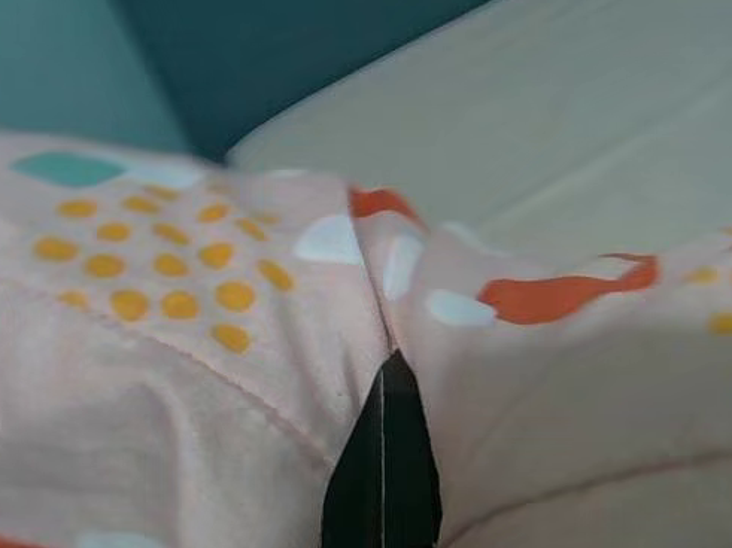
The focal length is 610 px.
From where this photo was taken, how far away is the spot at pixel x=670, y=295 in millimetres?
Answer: Maybe 86 mm.
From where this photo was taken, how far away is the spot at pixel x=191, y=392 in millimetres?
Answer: Somewhere near 91 mm.
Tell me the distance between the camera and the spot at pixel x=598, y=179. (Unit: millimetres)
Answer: Depth: 461 mm.
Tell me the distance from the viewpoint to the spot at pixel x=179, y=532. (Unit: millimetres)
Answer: 79 mm, roughly.
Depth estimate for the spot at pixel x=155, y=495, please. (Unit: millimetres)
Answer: The spot at pixel x=155, y=495 sits about 87 mm away.
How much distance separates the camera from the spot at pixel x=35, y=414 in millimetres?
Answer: Looks like 95 mm.
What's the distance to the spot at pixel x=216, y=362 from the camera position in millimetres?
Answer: Approximately 96 mm.
